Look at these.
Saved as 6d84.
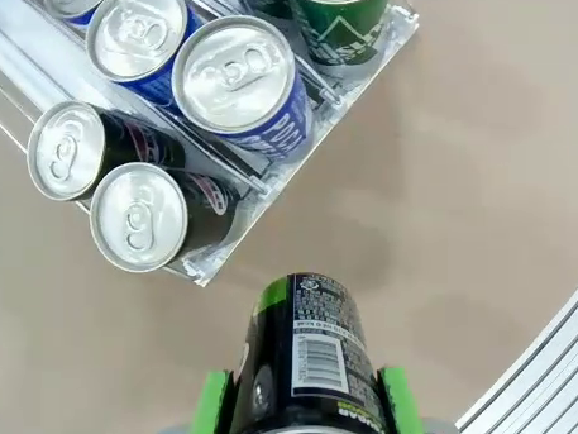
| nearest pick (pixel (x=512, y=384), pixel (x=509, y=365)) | Pixel (x=509, y=365) |
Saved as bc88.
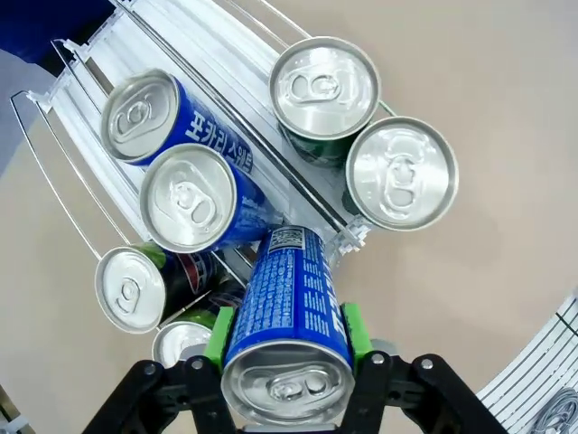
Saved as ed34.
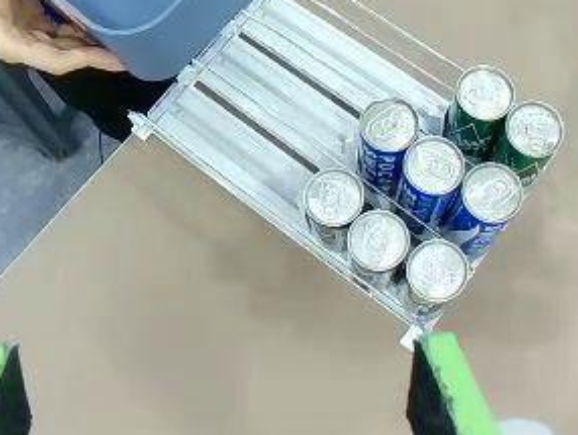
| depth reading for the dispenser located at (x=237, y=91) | 30.8 in |
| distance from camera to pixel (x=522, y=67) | 30.1 in |
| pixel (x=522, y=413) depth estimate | 26.7 in |
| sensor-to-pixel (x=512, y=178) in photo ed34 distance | 23.3 in |
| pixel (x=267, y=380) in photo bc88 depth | 4.2 in |
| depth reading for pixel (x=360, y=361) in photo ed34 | 27.7 in |
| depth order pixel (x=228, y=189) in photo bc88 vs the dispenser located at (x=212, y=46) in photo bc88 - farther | The dispenser located at (x=212, y=46) in photo bc88 |
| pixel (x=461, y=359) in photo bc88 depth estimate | 10.9 in |
